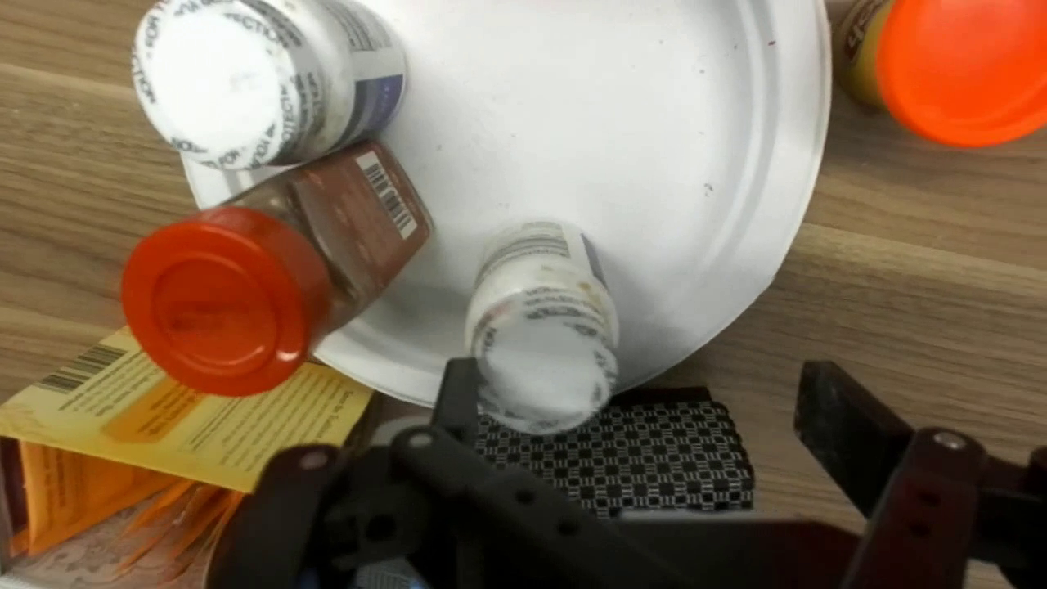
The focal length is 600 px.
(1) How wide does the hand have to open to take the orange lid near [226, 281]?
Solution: ~4.3 centimeters
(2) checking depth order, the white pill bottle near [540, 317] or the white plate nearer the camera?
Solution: the white pill bottle
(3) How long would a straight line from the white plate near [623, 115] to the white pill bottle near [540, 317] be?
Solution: ~10.0 centimeters
